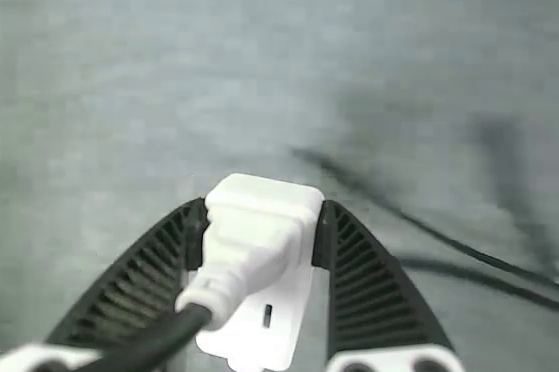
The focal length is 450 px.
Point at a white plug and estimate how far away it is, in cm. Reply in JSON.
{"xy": [251, 279], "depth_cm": 10.7}
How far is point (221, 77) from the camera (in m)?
0.212
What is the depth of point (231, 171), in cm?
21.2
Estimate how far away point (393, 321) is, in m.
0.085
